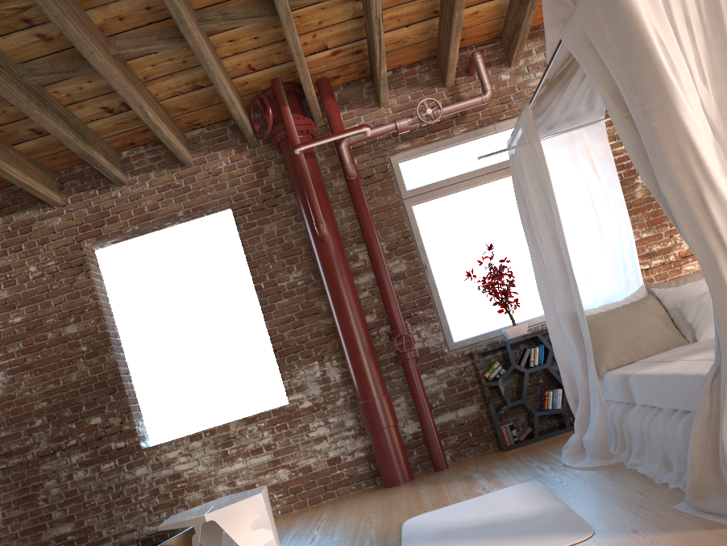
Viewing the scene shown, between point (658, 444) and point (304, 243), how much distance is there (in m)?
3.60

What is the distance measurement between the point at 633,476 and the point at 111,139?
479cm

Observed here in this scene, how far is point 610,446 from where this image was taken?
4.18 metres

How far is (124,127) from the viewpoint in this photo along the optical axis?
5.93 m

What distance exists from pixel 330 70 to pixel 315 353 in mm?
2338

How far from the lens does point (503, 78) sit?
6.27 meters

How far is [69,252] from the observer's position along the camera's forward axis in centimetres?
625

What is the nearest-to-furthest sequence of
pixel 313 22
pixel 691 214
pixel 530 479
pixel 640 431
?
pixel 691 214 < pixel 640 431 < pixel 530 479 < pixel 313 22

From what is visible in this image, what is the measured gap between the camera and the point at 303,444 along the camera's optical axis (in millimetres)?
5918

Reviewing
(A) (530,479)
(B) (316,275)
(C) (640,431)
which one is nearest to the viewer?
(C) (640,431)

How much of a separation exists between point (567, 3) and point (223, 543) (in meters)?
3.49

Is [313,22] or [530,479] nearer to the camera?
[530,479]

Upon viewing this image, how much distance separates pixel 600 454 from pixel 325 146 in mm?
3557

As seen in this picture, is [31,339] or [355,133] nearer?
[355,133]

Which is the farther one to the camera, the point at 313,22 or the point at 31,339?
the point at 31,339

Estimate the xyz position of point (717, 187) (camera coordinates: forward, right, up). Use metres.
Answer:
(2.48, 1.25, 0.30)

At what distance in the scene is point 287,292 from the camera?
6105mm

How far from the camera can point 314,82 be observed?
20.1ft

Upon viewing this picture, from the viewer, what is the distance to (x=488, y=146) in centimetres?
629

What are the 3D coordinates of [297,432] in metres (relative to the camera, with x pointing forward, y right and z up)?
(5.93, -0.56, -1.34)

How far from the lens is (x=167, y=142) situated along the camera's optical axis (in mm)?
5764

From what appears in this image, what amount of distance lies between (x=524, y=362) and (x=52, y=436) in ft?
13.1

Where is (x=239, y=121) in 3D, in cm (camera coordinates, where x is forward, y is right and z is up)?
(578, -97, 118)
